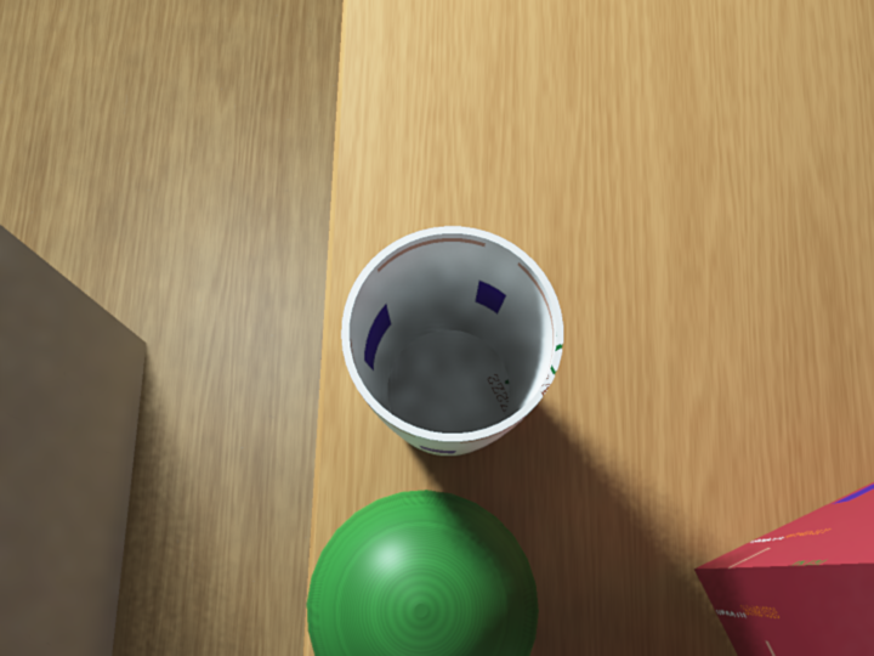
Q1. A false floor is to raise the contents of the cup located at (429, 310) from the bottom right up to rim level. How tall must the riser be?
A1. About 7.7 centimeters.

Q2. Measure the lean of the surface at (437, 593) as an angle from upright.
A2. About 80°.

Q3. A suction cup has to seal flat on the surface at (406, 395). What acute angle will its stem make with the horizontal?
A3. About 90°.

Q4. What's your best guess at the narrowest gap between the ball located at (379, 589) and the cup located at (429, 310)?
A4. About 1.1 centimeters.

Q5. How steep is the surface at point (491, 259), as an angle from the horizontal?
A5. About 87°.

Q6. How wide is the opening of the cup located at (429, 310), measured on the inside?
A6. About 5.3 centimeters.

